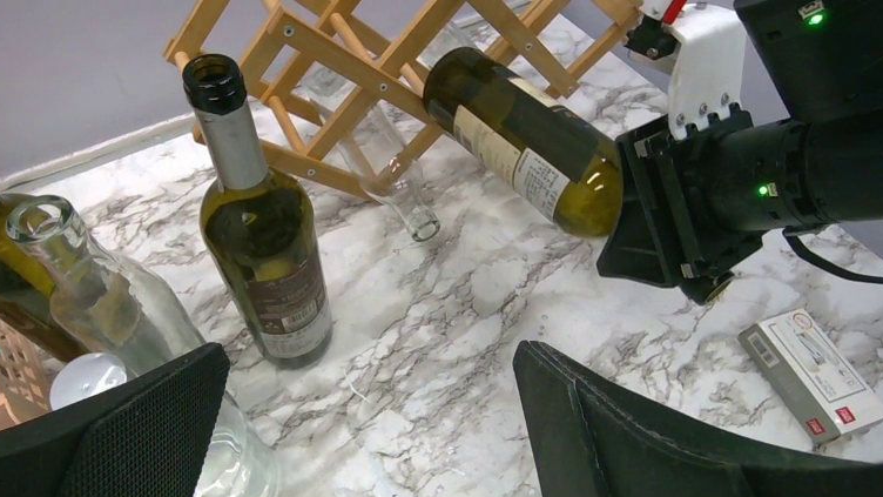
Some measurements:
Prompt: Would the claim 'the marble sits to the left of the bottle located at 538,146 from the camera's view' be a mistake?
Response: no

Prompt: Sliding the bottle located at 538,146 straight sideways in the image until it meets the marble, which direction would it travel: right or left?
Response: left

